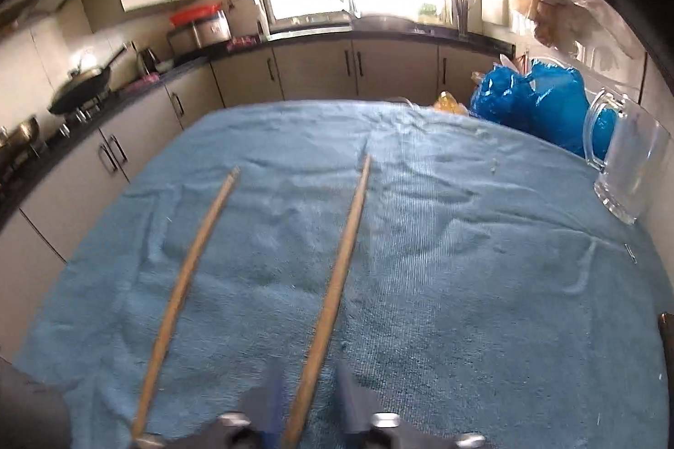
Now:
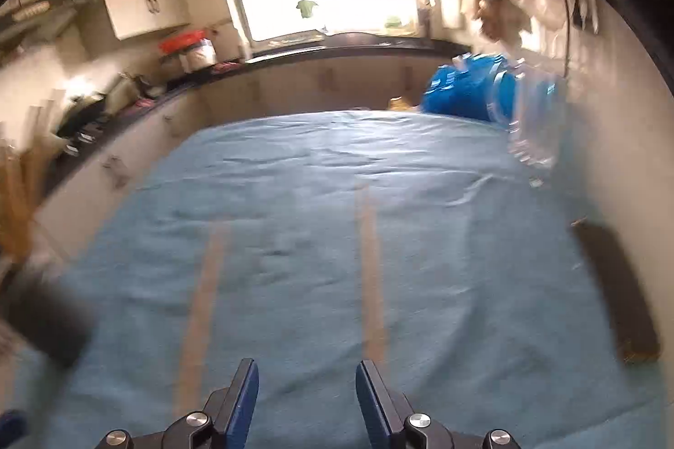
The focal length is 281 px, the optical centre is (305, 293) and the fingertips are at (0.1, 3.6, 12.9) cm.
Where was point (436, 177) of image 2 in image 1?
[550, 240]
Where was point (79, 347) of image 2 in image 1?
out of view
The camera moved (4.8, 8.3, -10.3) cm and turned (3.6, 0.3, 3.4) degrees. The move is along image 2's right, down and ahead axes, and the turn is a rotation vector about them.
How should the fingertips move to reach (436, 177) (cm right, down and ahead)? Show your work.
Same point in image 1: (550, 240)
Lens distortion: too large to triangulate
Depth ≈ 26.5 cm
Right of the camera ≈ 14.4 cm
Down from the camera ≈ -12.7 cm
From the fingertips = (right, down, depth) - fingertips = (14.4, -12.7, 26.5) - (0.1, 3.6, 12.9) = (14.3, -16.3, 13.6) cm
Between the fingers? no
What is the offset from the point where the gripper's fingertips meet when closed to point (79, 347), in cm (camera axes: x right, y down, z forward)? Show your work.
Same point in image 1: out of view, so can't triangulate
Depth ≈ 19.9 cm
Right of the camera ≈ -21.5 cm
Down from the camera ≈ 5.1 cm
From the fingertips = (right, down, depth) - fingertips = (-21.5, 5.1, 19.9) - (0.1, 3.6, 12.9) = (-21.6, 1.5, 7.0) cm
Between the fingers? no
